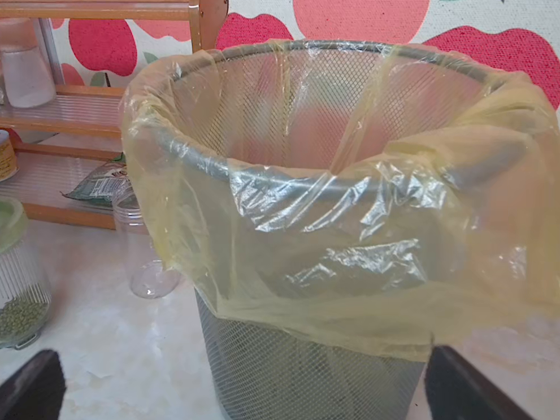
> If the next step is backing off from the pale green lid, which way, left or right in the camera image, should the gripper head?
Right.
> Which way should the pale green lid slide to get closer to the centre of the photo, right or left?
Right.
